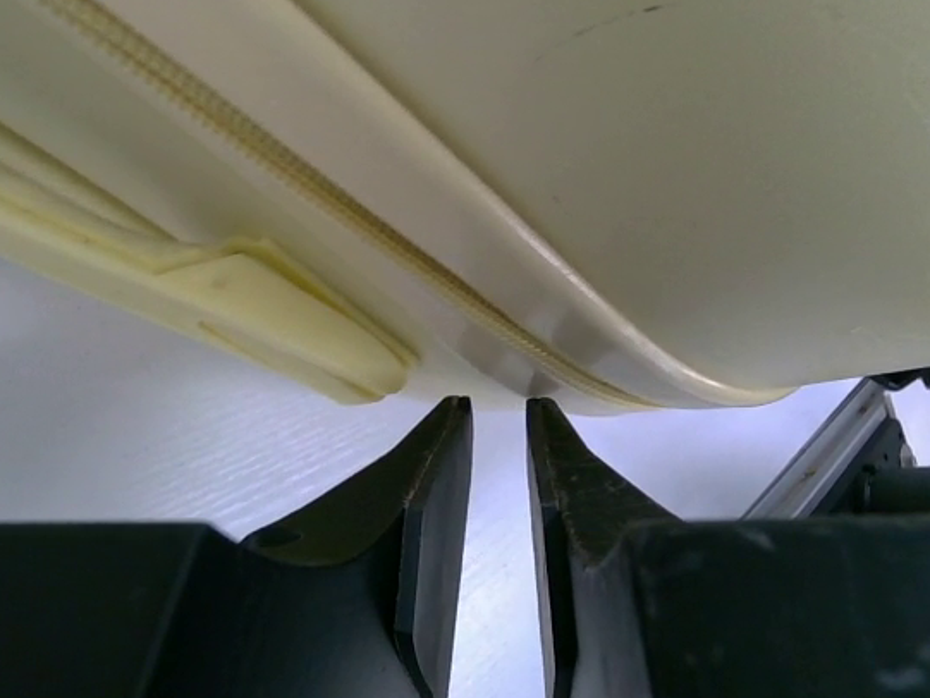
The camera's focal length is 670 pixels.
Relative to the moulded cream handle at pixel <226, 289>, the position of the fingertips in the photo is lower.
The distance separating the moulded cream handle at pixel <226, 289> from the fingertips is 6.1 cm.
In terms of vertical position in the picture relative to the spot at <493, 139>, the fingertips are further down.
